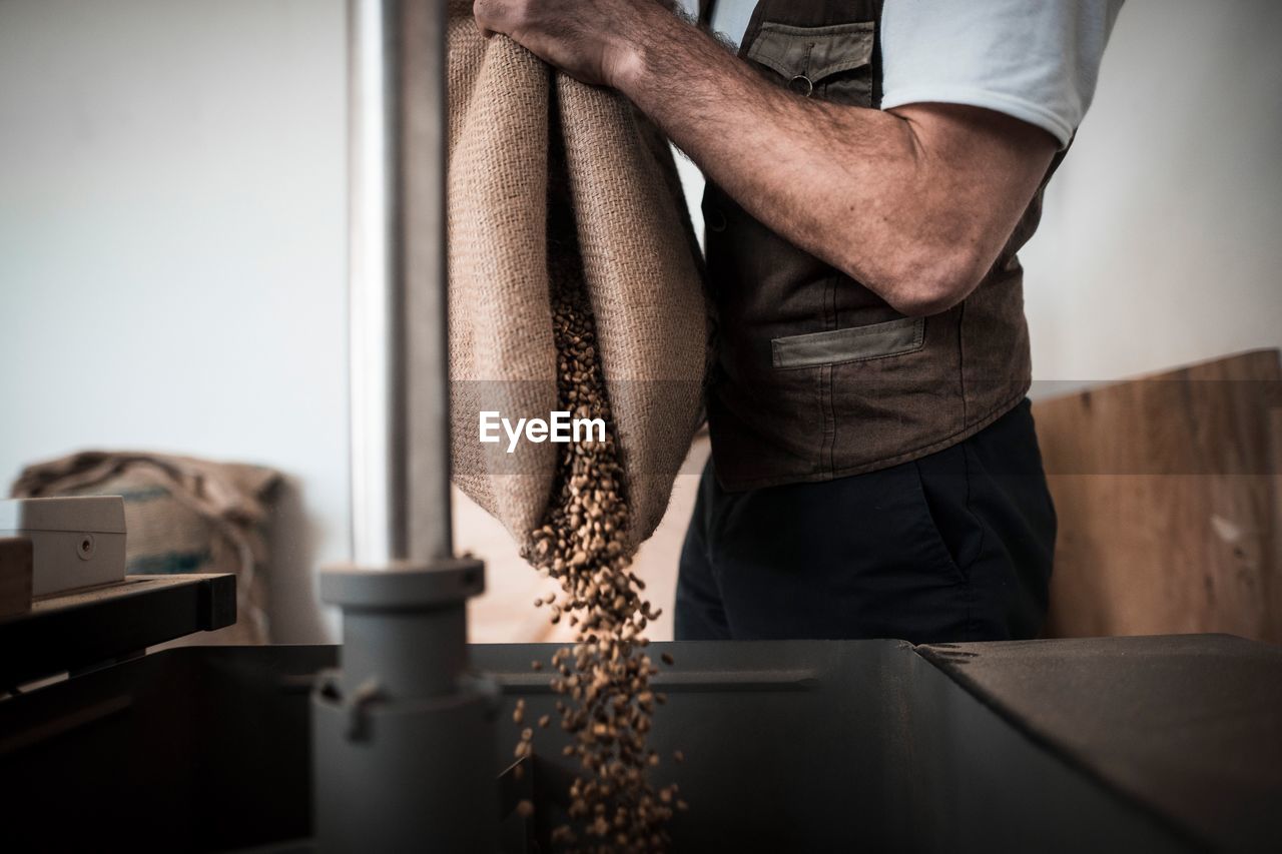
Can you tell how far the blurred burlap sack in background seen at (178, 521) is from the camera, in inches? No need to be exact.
about 69 inches
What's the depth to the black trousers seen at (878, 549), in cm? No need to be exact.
about 87 centimetres
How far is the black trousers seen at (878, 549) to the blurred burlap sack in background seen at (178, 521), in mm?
about 1312 millimetres
